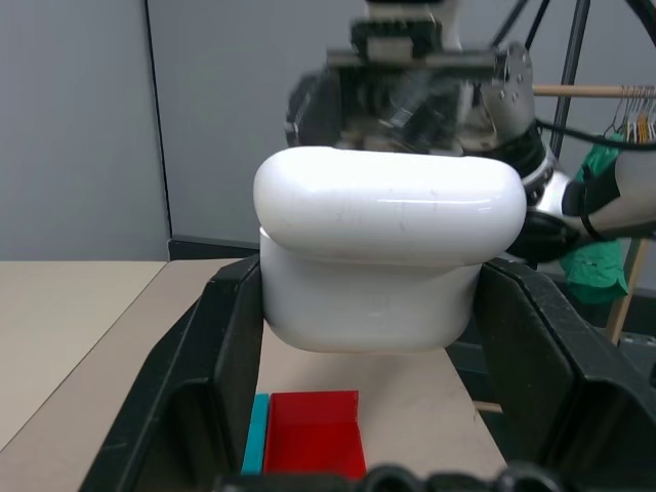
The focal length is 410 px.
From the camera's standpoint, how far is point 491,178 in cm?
7.4

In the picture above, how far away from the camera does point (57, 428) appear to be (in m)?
0.341

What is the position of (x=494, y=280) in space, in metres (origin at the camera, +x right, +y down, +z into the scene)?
(0.036, 0.007, 0.087)

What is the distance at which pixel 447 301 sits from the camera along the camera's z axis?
8.9 centimetres

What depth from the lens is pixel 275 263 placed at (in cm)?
8.8

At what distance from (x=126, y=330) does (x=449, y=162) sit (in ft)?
1.682

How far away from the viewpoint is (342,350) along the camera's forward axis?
0.093m

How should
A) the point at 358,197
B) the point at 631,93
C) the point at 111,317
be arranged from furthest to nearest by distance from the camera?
the point at 631,93 > the point at 111,317 > the point at 358,197

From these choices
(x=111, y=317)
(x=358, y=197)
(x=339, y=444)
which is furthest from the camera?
(x=111, y=317)

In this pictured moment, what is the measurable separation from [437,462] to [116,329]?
402 mm

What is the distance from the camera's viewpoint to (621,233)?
0.326m

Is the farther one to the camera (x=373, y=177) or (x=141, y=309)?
(x=141, y=309)

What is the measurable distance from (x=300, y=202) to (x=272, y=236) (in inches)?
0.40

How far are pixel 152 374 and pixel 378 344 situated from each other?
0.049m

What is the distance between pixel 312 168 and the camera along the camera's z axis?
0.074 m

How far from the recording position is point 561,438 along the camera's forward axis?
6.3 cm

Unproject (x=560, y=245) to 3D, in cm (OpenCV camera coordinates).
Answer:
(20.5, -0.2, 35.4)

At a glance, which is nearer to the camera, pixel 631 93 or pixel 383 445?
pixel 383 445

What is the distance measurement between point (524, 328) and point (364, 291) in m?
0.032

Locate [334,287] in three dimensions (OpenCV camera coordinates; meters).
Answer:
(0.001, 0.009, 0.087)

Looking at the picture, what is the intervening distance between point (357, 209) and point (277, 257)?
2.4 cm

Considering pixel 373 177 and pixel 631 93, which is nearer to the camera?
pixel 373 177

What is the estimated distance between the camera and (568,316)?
6.8 centimetres
